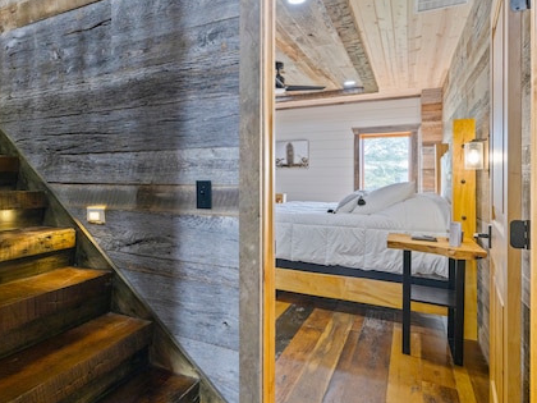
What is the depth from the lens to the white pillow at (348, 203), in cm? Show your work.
Edge pixels: (334, 212), (367, 194)
Real span across the view ≈ 38.7 cm
Span in pixels = sqrt((367 - 334)^2 + (212 - 194)^2) = 38 px
Focal length ≈ 360 px
Distance = focal length * real span / span in pixels = 360 * 38.7 / 38 = 366.6 cm
